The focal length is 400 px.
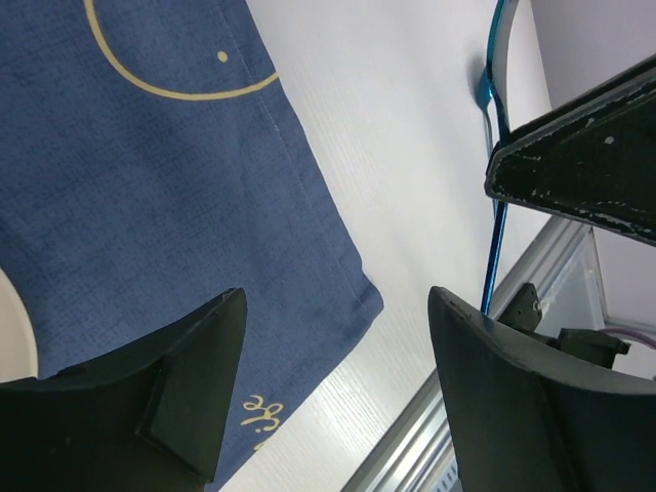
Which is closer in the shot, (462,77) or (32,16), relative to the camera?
(32,16)

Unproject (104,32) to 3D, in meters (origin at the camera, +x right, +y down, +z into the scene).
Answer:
(-0.127, -0.119, 0.219)

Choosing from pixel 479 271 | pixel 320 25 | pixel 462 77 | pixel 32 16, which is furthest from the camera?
pixel 479 271

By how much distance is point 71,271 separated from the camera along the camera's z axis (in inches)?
8.72

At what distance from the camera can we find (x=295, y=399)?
326 mm

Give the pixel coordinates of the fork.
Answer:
[498,234]

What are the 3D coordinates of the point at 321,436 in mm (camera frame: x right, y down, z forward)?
(-11, 168, 353)

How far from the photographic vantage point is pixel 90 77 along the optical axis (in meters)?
0.218

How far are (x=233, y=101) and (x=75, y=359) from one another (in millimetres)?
185

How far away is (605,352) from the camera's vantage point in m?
0.394

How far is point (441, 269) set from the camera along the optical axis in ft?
1.425

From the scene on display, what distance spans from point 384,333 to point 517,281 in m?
0.251

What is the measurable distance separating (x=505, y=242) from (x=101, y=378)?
0.519m

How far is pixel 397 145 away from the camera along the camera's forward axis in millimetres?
372

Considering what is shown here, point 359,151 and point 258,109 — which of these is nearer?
point 258,109

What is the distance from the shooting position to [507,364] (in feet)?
0.259

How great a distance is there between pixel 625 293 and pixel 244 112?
73.4 cm

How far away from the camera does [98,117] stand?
0.222 m
